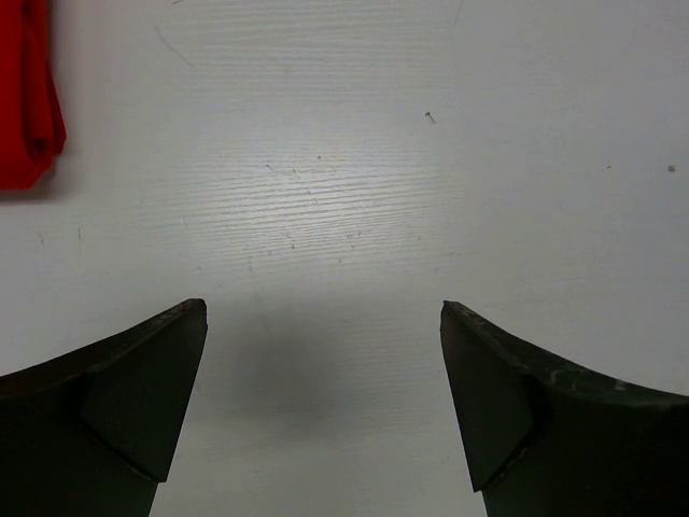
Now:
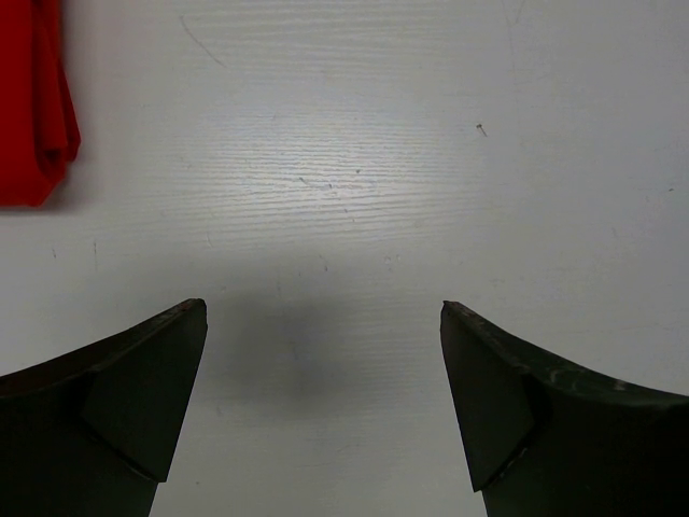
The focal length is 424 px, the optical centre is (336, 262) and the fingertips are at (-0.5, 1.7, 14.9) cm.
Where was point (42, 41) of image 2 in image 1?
[30, 42]
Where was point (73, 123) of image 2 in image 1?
[59, 118]
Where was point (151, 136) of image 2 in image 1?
[130, 131]
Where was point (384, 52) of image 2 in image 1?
[339, 51]
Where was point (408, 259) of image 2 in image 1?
[370, 236]
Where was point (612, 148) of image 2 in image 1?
[552, 130]
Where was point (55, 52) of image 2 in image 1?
[43, 53]
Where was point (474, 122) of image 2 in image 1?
[423, 110]
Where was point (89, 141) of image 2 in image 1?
[74, 137]
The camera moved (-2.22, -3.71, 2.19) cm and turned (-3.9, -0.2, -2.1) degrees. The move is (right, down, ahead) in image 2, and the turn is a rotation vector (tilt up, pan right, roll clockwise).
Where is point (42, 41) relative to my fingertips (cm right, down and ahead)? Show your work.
Same point in image 1: (30, 42)
Lens distortion: small
With the camera's turn undone = (30, 42) rotated by (3.9, 0.2, 2.1) degrees = (29, -7)
Parallax in y = -7 − 41 = -48 px
Pixels from centre = -7 − 262 = -269 px
Depth = (focal length × move down − pixels from centre × move ahead) ÷ parallax = (424 × (-3.71) − (-269) × 2.19) ÷ (-48) = (-1573.04 − (-589.11)) ÷ (-48) = -983.93 ÷ (-48) = 20.5 cm
Right of the camera ≈ -14.4 cm
Down from the camera ≈ -10.9 cm
From the fingertips = (right, down, depth) − fingertips = (-14.4, -10.9, 20.5) − (-0.5, 1.7, 14.9) = (-13.9, -12.6, 5.6) cm
Between the fingers? no
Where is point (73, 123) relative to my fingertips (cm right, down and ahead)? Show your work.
Same point in image 1: (59, 118)
Lens distortion: small
With the camera's turn undone = (59, 118) rotated by (3.9, 0.2, 2.1) degrees = (60, 75)
Parallax in y = 75 − 123 = -48 px
Pixels from centre = 75 − 262 = -187 px
Depth = (focal length × move down − pixels from centre × move ahead) ÷ parallax = (424 × (-3.71) − (-187) × 2.19) ÷ (-48) = (-1573.04 − (-409.53)) ÷ (-48) = -1163.51 ÷ (-48) = 24.2 cm
Right of the camera ≈ -15.2 cm
Down from the camera ≈ -8.1 cm
From the fingertips = (right, down, depth) − fingertips = (-15.2, -8.1, 24.2) − (-0.5, 1.7, 14.9) = (-14.7, -9.8, 9.3) cm
Between the fingers? no
